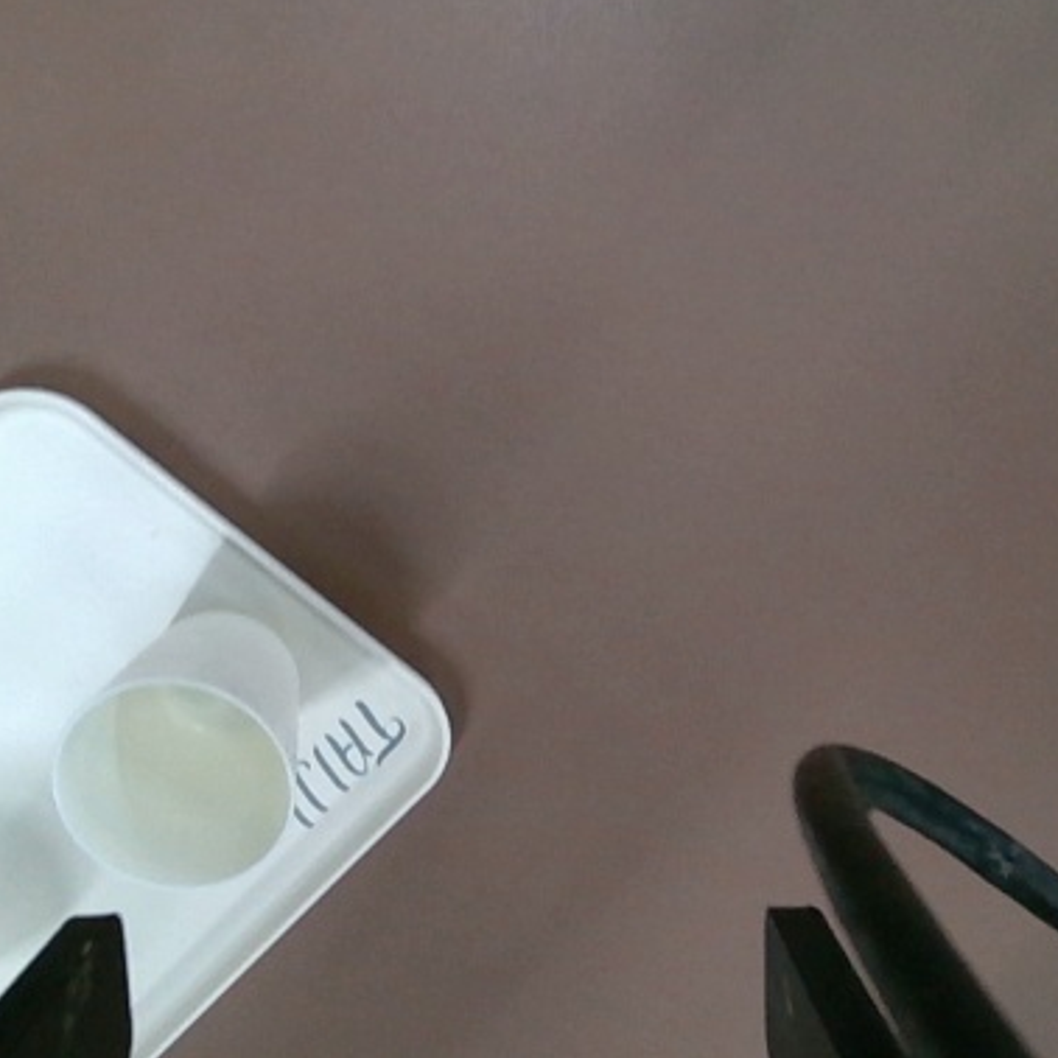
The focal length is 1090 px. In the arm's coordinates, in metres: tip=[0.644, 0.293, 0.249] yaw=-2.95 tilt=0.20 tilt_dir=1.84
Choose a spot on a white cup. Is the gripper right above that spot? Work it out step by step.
White cup: pixel (177, 762)
Where the gripper would land: (467, 479)
Gap right in the picture ≈ -0.107 m
Gap up in the picture ≈ -0.093 m
Picture right, in the arm's axes = (cos(yaw), sin(yaw)) = (cos(-2.95), sin(-2.95)) = (-0.982, -0.190)
Picture up, in the arm's axes = (-sin(yaw), cos(yaw)) = (0.190, -0.982)
Move = gap right · picture right + gap up · picture up = -0.107 · (-0.982, -0.190) + (-0.093) · (0.190, -0.982) = (0.087, 0.112) m
New position = tip + move = (0.644, 0.293) + (0.087, 0.112) = (0.731, 0.405) m
Length of the move = √(0.087² + 0.112²) = 0.142 m
Lined up (within 0.02 m)? 0.142 ≥ 0.02, so no
